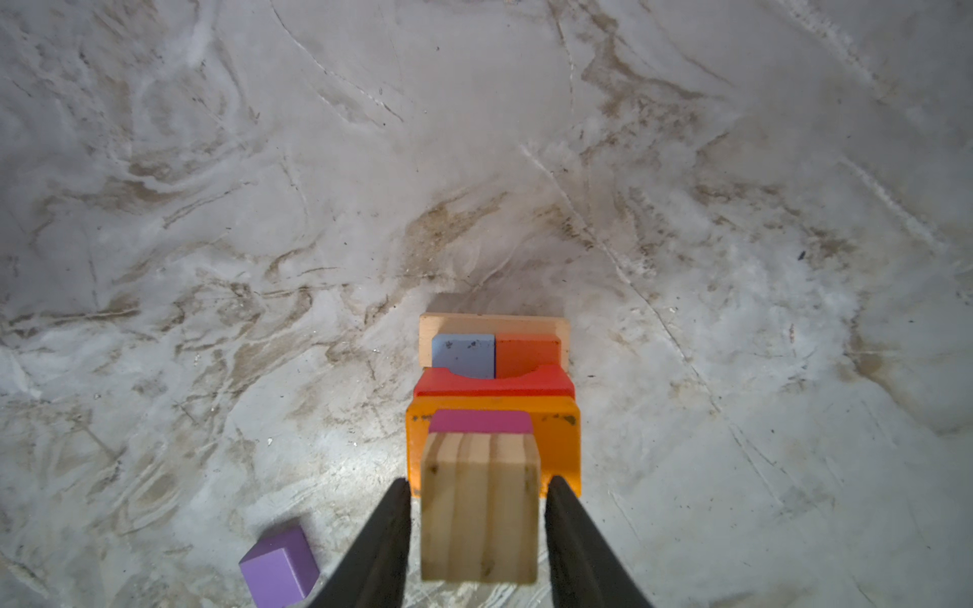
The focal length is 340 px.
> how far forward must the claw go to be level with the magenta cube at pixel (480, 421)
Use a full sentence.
For the fingertips to be even with the magenta cube at pixel (480, 421), the arm must advance 1.5 cm.
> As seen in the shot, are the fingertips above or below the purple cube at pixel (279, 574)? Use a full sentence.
In the shot, the fingertips are above the purple cube at pixel (279, 574).
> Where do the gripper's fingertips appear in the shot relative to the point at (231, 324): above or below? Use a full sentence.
The gripper's fingertips appear below the point at (231, 324) in the shot.
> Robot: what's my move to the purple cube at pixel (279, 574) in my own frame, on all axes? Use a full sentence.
For the jaws to reach the purple cube at pixel (279, 574), they need to travel 10.5 cm left, 11.6 cm down and 4.1 cm forward.
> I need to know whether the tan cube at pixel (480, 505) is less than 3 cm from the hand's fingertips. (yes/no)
yes
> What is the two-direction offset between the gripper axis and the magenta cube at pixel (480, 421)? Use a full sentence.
Getting the TCP in line with the magenta cube at pixel (480, 421) takes 0.2 cm right and 1.1 cm up.
